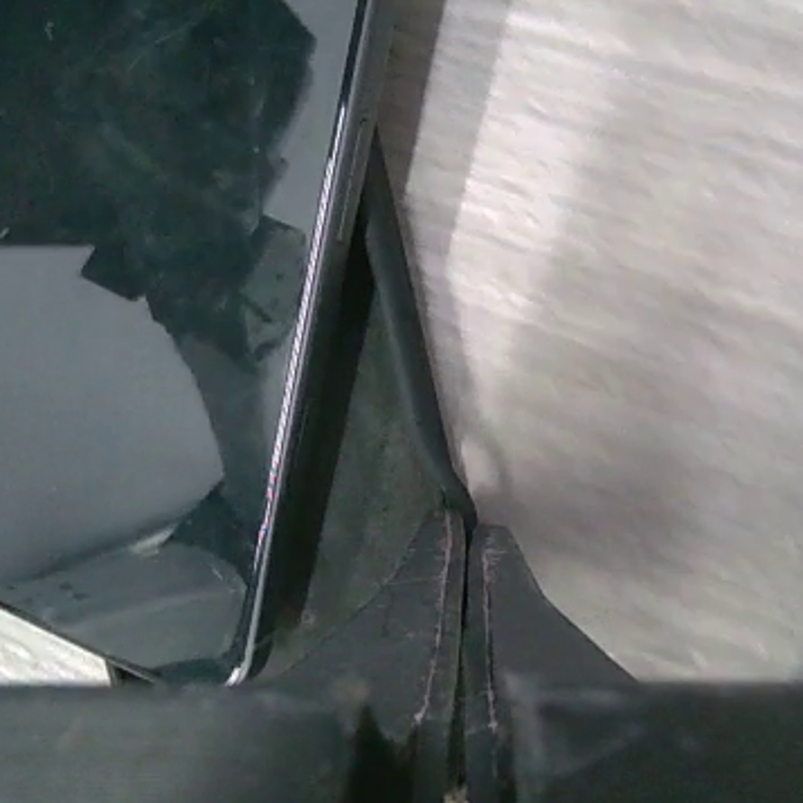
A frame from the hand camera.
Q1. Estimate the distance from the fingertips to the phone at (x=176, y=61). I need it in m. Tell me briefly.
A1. 0.089 m.

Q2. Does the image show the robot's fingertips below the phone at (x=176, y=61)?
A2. Yes.

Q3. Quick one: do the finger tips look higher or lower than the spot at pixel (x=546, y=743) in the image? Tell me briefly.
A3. In the image, the finger tips appear higher than the spot at pixel (x=546, y=743).

